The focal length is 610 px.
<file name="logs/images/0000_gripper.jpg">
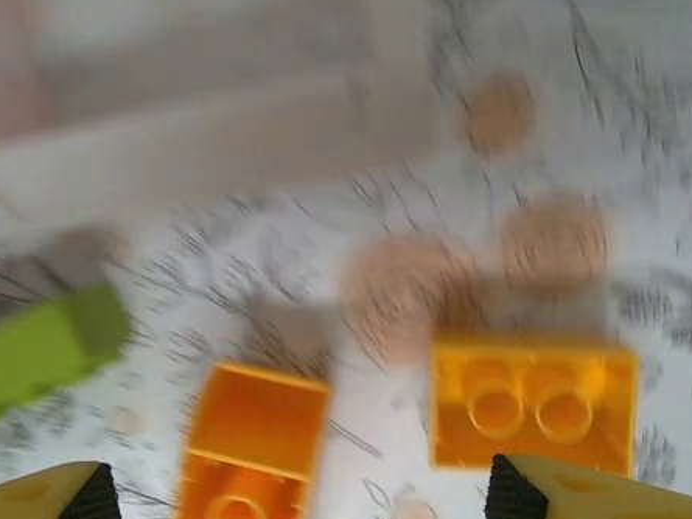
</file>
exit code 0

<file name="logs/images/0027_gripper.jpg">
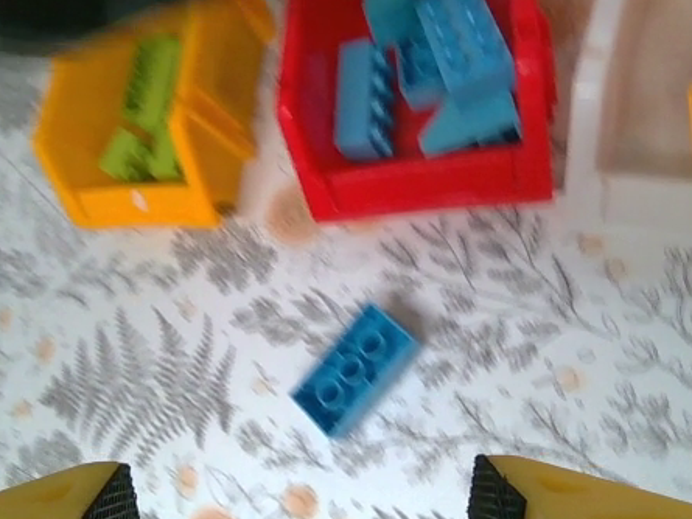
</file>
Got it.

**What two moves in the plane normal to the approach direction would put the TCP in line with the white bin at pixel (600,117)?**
I'd say 11.7 cm right and 2.2 cm up.

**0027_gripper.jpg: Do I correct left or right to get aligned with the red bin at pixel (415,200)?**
Right.

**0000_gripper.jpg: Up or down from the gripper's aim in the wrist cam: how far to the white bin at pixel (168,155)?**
About 3.3 cm up.

